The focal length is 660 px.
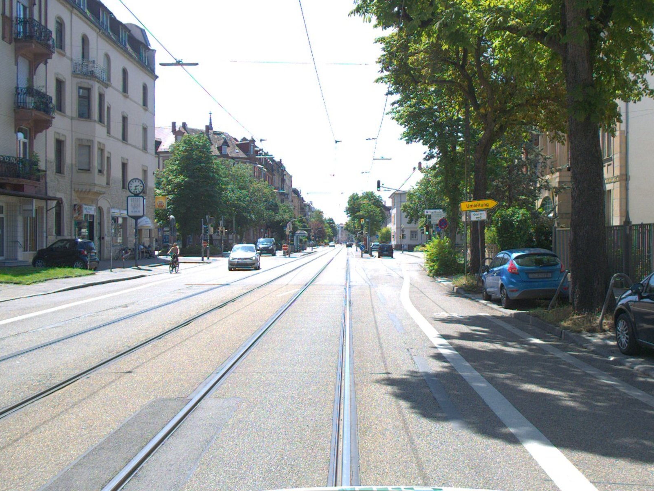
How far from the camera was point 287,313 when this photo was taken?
1424 cm

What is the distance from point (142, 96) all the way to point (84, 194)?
51.4 ft

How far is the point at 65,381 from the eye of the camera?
735cm

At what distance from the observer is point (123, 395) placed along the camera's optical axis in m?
6.46

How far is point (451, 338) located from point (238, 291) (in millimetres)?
10980

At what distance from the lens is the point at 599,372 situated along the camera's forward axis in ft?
27.0

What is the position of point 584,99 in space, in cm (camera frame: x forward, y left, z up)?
(1248, -496, 267)

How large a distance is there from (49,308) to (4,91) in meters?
21.9

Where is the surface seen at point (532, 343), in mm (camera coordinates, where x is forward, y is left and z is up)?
(10691, -3375, -1525)

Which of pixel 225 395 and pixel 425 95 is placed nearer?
pixel 225 395

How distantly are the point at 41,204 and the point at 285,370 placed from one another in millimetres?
33569

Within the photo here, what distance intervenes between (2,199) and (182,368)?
2923cm

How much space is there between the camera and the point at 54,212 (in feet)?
128

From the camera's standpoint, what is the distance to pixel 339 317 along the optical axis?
13495 mm

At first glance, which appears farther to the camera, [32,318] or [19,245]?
[19,245]

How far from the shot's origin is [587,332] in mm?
11239

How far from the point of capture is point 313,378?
7.33 metres

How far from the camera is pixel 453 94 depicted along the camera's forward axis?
24620mm

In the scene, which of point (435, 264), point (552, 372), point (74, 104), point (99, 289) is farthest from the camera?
point (74, 104)

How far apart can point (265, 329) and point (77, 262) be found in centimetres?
2359

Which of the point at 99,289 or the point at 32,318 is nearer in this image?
the point at 32,318

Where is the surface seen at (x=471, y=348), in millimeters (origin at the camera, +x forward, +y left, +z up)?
(9752, -2156, -1466)

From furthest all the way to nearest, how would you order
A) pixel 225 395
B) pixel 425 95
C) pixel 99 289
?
pixel 425 95, pixel 99 289, pixel 225 395
